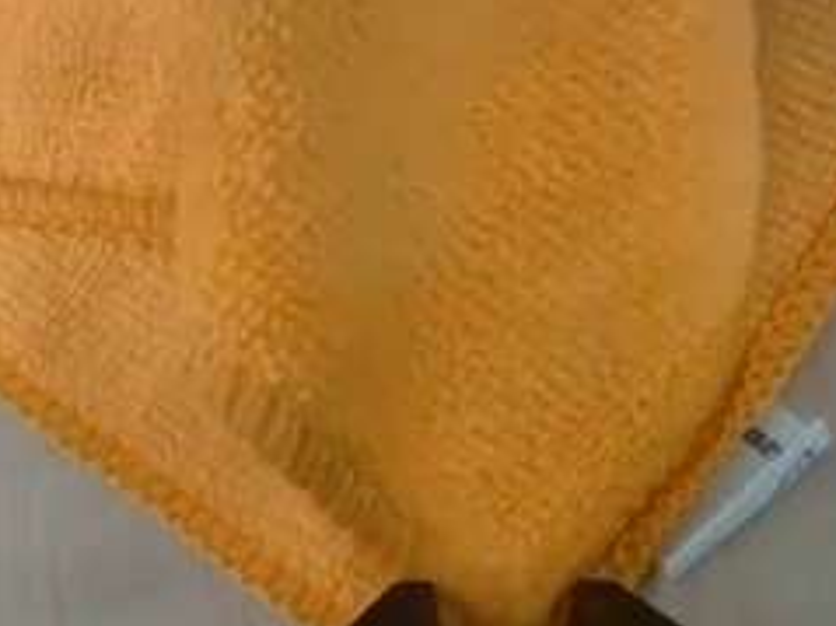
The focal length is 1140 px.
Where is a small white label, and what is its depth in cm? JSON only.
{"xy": [760, 484], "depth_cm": 12.2}
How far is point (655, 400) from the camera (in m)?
0.121
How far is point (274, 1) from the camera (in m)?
0.116
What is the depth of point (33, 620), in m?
0.140
